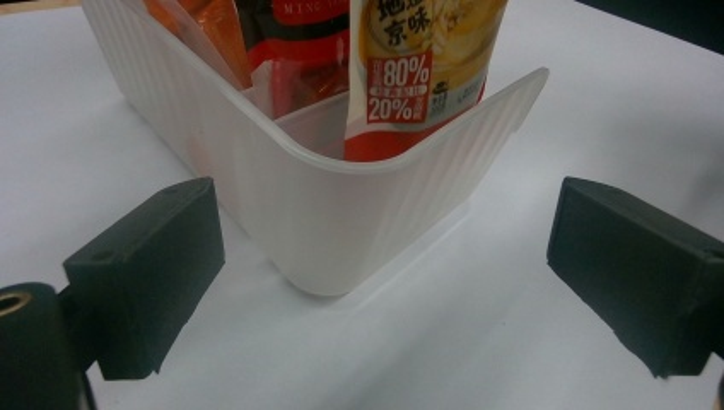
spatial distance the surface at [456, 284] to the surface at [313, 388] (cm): 8.5
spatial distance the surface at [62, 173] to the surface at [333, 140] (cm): 15.0
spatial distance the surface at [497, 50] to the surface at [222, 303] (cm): 37.2
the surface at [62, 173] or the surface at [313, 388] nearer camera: surface at [313, 388]
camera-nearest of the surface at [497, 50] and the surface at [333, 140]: surface at [333, 140]
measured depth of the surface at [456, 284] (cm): 18.7
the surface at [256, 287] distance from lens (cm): 17.0
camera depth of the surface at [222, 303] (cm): 16.3
